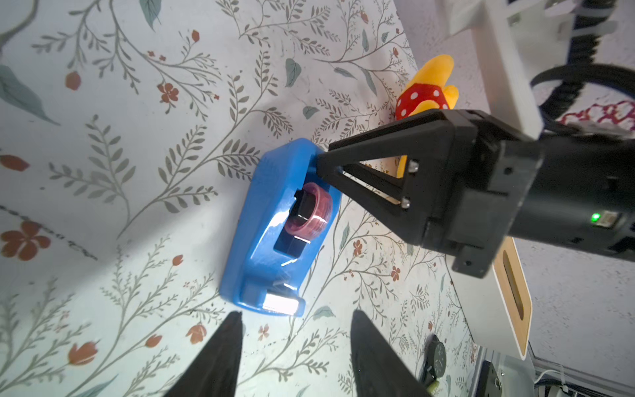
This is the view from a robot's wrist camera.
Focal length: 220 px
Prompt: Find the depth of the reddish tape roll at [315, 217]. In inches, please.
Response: Roughly 5.7 inches.

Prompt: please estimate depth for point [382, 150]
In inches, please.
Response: Approximately 5.0 inches.

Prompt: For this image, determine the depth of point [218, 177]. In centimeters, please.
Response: 15.8 centimeters, roughly.

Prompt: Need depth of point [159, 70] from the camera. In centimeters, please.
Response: 14.4 centimeters or so.

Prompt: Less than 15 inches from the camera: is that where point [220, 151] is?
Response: yes

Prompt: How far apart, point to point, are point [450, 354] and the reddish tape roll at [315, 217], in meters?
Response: I get 0.356 meters.

